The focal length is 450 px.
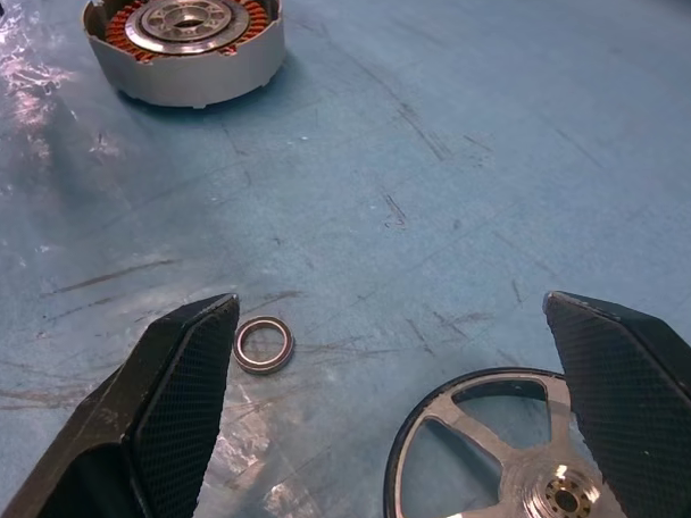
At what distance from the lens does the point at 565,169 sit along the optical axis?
0.714 feet

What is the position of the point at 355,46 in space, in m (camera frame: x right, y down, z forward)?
(0.006, -0.128, 0.269)

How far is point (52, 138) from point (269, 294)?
13.6 centimetres

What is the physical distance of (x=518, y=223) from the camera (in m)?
0.195

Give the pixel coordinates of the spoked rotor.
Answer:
(496, 462)

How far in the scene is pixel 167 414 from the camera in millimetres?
67

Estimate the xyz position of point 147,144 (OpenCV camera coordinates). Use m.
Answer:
(-0.093, -0.054, 0.209)

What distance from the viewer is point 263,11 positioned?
23.6 centimetres

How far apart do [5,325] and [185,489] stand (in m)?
0.121

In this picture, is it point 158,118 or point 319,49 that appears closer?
point 158,118

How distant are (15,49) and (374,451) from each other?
0.929 feet

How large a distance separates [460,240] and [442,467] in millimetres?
90

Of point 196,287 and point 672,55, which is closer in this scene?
point 196,287

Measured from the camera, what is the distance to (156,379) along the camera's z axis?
0.218ft

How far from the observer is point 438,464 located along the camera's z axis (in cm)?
13.5

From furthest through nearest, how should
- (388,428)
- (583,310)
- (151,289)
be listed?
(151,289)
(388,428)
(583,310)

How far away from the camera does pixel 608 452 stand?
0.079m

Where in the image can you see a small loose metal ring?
(261,343)

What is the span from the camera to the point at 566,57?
0.278 m
